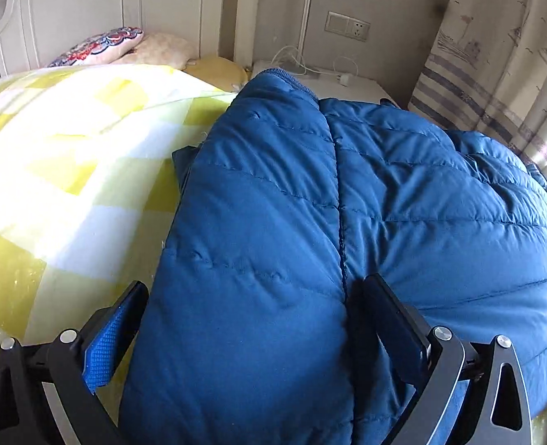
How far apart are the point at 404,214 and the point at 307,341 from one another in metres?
0.087

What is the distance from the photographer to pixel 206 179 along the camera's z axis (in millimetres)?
114

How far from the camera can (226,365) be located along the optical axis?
76mm

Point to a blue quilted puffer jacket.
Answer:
(356,228)

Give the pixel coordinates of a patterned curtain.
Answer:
[500,55]

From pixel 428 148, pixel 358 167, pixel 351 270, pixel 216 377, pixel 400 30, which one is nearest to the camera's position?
pixel 216 377

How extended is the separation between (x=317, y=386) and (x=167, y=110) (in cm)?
27.0

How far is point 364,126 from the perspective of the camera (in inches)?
6.99

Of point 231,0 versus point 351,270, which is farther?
point 231,0

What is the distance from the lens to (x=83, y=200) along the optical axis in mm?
150

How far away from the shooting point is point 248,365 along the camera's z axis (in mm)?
77

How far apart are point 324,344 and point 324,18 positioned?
1.027 m

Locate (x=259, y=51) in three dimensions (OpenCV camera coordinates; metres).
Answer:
(-0.041, -0.653, 0.814)

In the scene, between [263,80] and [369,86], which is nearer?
[263,80]

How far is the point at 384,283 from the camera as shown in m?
0.098

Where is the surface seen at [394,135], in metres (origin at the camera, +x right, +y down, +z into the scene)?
(0.094, -0.065, 0.172)

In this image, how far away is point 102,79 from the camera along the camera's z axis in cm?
20.7

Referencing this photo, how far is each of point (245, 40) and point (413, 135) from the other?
84.3cm

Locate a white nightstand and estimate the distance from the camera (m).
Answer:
(333, 83), 0.759 m

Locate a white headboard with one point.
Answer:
(122,5)

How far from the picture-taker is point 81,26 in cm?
56.9
